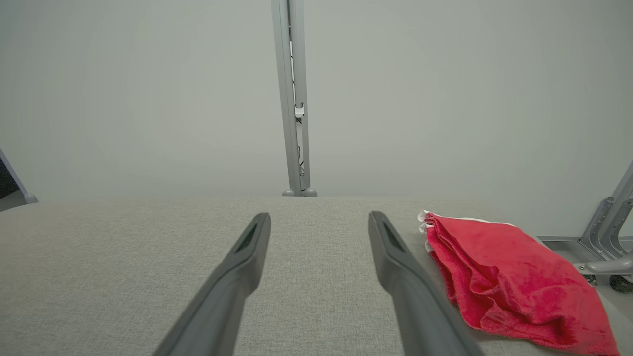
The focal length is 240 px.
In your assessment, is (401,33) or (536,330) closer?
(536,330)

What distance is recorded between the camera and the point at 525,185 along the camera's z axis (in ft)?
2.39

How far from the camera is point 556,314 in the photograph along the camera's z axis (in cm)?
20.5

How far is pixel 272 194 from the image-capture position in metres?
0.81

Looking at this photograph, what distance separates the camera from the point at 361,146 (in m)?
0.72

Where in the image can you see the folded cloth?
(504, 267)

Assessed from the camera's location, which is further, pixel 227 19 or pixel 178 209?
pixel 227 19

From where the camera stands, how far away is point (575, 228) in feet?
2.57

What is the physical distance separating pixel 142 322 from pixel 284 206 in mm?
261

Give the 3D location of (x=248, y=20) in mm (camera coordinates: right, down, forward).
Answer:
(-160, -424, 579)

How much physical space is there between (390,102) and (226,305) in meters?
0.69

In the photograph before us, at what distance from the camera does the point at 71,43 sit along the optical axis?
615 mm

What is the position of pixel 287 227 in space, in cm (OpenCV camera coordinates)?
(-4.4, 4.7, 37.7)

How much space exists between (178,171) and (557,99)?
1.10 m

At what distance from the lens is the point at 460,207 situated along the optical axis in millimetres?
444

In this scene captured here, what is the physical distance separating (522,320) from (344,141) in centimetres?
57.9

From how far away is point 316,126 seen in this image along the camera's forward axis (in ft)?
2.31

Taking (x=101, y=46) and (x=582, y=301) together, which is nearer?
(x=582, y=301)
